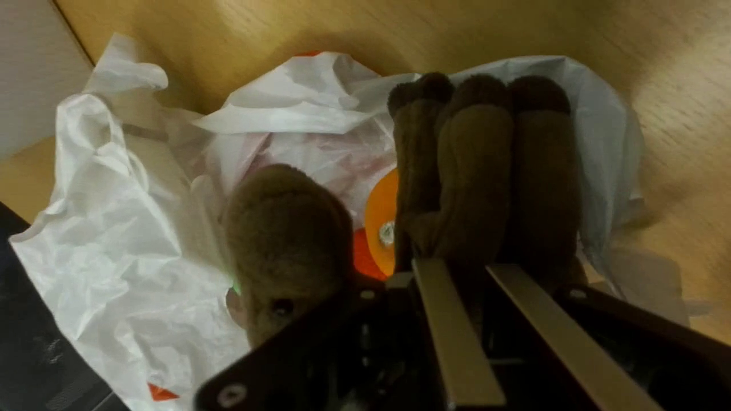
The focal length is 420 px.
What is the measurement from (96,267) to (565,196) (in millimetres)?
270

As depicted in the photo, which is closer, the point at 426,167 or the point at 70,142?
the point at 426,167

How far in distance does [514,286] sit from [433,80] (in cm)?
8.9

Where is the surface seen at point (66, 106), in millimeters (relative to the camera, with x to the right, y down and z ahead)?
(-178, -60, 250)

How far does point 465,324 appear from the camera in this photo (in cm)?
9.7

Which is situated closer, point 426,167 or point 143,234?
point 426,167

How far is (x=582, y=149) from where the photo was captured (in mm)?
151

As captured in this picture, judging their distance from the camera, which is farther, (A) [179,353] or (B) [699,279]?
(A) [179,353]

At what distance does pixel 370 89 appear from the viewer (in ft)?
0.736

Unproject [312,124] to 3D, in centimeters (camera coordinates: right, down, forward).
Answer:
(-3.1, -4.8, 23.9)

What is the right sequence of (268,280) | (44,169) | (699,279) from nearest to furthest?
1. (268,280)
2. (699,279)
3. (44,169)

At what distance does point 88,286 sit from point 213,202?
92 millimetres

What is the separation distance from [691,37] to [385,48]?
0.439 ft

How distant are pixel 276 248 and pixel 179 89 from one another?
0.777ft

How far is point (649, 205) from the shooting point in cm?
20.9

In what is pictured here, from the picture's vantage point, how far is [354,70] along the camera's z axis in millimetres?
232

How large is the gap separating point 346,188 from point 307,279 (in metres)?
0.143

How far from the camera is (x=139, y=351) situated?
0.255m

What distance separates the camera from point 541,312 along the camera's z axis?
10.4cm

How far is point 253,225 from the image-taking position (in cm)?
12.8

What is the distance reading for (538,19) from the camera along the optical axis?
0.187 meters

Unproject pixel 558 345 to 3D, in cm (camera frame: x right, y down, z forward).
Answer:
(4.2, 3.0, 9.1)

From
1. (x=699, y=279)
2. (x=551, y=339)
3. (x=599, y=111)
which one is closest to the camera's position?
(x=551, y=339)
